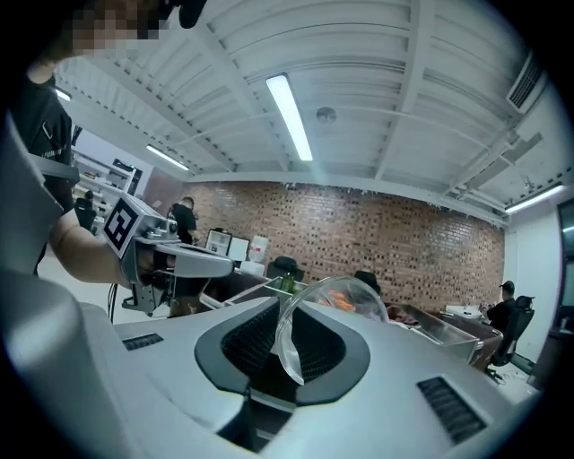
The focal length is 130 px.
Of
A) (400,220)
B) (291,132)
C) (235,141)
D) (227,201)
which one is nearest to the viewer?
(291,132)

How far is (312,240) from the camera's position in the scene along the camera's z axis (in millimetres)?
3035

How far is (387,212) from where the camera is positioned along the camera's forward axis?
2.575 m

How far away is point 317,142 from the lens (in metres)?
2.600

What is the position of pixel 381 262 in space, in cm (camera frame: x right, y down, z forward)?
(214.8, 66.2, 244.8)

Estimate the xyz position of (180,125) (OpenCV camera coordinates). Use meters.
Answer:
(-2.556, -2.708, 2.486)

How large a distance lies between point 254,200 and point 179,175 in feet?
16.079

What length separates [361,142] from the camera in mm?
2222

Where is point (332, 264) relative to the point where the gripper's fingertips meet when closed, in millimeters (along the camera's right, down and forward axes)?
(1131, 681, 2670)

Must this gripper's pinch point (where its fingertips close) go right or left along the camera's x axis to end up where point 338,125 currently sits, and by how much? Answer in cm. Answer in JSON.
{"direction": "right", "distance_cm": 108.5}

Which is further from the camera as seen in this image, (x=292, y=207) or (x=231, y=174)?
(x=231, y=174)

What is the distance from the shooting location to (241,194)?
4.073 metres

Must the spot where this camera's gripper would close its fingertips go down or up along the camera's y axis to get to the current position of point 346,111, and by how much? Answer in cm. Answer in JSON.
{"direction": "up", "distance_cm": 205.2}

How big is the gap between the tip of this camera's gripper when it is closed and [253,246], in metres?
3.030

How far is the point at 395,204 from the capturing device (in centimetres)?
253.6

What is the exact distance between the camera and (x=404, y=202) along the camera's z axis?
247.1cm

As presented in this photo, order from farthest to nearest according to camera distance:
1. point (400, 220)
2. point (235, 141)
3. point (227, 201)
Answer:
point (227, 201), point (235, 141), point (400, 220)

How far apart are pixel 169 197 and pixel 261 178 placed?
5746 mm

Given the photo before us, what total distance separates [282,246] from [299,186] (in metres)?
1.647

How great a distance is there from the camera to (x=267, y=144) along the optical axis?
311.9 cm

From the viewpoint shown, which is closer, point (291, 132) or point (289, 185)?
point (291, 132)

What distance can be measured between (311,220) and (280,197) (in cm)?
108.0

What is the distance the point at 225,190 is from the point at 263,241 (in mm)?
2563

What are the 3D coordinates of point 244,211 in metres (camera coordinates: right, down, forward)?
(-1.056, -0.588, 3.896)

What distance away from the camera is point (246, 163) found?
4.271 metres

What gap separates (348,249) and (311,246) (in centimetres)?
81.1

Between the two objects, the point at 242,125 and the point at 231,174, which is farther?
the point at 231,174
